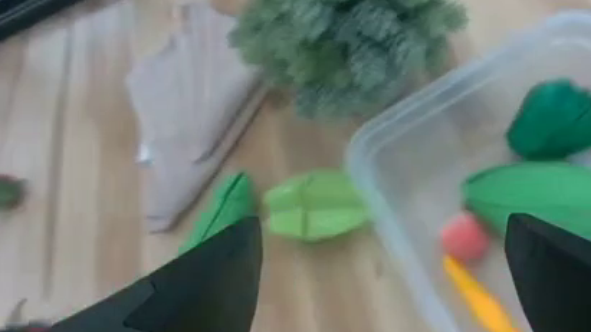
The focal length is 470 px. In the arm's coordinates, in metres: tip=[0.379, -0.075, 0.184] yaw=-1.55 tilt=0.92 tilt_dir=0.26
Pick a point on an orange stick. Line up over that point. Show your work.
Orange stick: at (483, 305)
Going straight down, the gripper lands at: (447, 326)
Error right in the picture ≈ 0.017 m
Error up in the picture ≈ 0.018 m
Picture right, in the arm's axes = (cos(yaw), sin(yaw)) = (cos(-1.55), sin(-1.55)) = (0.021, -1.000)
Picture up, in the arm's axes = (-sin(yaw), cos(yaw)) = (1.000, 0.021)
Move = error right × picture right + error up × picture up = 0.017 × (0.021, -1.000) + 0.018 × (1.000, 0.021) = (0.018, -0.017) m
Goal = tip + move = (0.379, -0.075) + (0.018, -0.017) = (0.397, -0.092) m
Distance to move = √(0.018² + (-0.017)²) = 0.025 m
Lined up to begin with (within 0.02 m)? 0.025 ≥ 0.02, so no
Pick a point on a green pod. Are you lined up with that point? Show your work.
Green pod: at (548, 196)
Going straight down, the gripper lands at: (447, 326)
Error right in the picture ≈ 0.059 m
Error up in the picture ≈ 0.066 m
Picture right, in the arm's axes = (cos(yaw), sin(yaw)) = (cos(-1.55), sin(-1.55)) = (0.021, -1.000)
Picture up, in the arm's axes = (-sin(yaw), cos(yaw)) = (1.000, 0.021)
Move = error right × picture right + error up × picture up = 0.059 × (0.021, -1.000) + 0.066 × (1.000, 0.021) = (0.067, -0.058) m
Goal = tip + move = (0.379, -0.075) + (0.067, -0.058) = (0.446, -0.133) m
Distance to move = √(0.067² + (-0.058)²) = 0.089 m
Lined up (within 0.02 m)? 0.089 ≥ 0.02, so no
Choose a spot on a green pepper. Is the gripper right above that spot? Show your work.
Green pepper: at (552, 120)
Going straight down, the gripper lands at: (447, 326)
Error right in the picture ≈ 0.072 m
Error up in the picture ≈ 0.113 m
Picture right, in the arm's axes = (cos(yaw), sin(yaw)) = (cos(-1.55), sin(-1.55)) = (0.021, -1.000)
Picture up, in the arm's axes = (-sin(yaw), cos(yaw)) = (1.000, 0.021)
Move = error right × picture right + error up × picture up = 0.072 × (0.021, -1.000) + 0.113 × (1.000, 0.021) = (0.115, -0.070) m
Goal = tip + move = (0.379, -0.075) + (0.115, -0.070) = (0.494, -0.145) m
Distance to move = √(0.115² + (-0.070)²) = 0.135 m
Lined up (within 0.02 m)? 0.135 ≥ 0.02, so no
